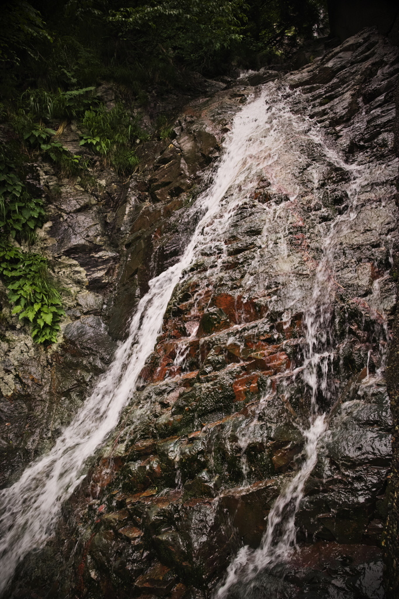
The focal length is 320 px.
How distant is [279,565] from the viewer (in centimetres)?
260

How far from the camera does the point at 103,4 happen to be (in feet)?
27.1

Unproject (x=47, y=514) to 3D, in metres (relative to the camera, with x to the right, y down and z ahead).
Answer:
(-1.74, 2.45, 3.64)

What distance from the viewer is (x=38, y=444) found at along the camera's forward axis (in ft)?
15.1

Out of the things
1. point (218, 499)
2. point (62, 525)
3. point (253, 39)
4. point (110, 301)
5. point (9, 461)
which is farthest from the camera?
point (253, 39)

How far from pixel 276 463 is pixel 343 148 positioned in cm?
509

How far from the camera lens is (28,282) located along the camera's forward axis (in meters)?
5.58

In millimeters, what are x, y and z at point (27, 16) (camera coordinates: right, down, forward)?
(-3597, -5895, 6668)

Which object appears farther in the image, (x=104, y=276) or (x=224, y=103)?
(x=224, y=103)

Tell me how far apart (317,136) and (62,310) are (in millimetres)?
5627

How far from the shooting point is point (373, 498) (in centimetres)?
251

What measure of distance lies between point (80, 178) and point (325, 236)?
5.40 meters

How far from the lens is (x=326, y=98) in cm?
655

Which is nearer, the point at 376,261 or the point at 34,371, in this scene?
the point at 376,261

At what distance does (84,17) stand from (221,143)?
6095mm

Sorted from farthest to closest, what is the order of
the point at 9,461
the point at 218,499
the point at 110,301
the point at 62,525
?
the point at 110,301
the point at 9,461
the point at 62,525
the point at 218,499

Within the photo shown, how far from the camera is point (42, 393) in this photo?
504 cm

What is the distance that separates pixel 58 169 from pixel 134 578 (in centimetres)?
712

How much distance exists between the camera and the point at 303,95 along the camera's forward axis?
7.11 metres

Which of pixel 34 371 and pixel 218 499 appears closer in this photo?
pixel 218 499

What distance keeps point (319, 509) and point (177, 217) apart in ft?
16.7

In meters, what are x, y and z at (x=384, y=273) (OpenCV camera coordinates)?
(2.11, -0.30, 3.65)

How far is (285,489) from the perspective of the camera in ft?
9.27
